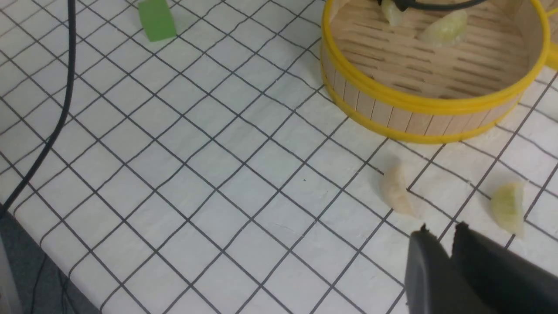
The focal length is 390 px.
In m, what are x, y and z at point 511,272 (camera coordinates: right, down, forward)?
(0.049, 0.024, 0.087)

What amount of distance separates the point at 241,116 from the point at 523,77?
0.917 feet

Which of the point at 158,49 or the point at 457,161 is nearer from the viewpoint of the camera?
the point at 457,161

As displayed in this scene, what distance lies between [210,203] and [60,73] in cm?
28.0

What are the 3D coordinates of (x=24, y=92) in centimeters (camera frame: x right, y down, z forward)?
(-32.7, -8.9, 49.3)

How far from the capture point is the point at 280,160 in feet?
1.35

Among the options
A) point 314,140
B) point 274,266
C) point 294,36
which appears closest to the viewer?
point 274,266

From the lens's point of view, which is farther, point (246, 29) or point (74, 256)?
point (246, 29)

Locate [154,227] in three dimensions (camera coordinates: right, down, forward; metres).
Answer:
(-0.130, 0.062, 0.389)

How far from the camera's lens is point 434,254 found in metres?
0.10

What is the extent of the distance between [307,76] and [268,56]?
58 mm

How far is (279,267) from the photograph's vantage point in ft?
1.18

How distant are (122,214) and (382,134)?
0.916 feet

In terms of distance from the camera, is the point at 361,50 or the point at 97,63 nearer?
the point at 361,50

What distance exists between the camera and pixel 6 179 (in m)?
0.43

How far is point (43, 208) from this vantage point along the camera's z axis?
41.1cm

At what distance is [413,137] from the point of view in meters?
0.40

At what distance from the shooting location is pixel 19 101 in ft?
1.59

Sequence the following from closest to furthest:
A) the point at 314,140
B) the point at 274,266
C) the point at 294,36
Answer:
1. the point at 274,266
2. the point at 314,140
3. the point at 294,36

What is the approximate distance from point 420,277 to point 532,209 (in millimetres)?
340

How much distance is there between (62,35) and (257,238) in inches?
15.83

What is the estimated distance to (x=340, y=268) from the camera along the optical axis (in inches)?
13.97

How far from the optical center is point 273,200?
1.287 ft
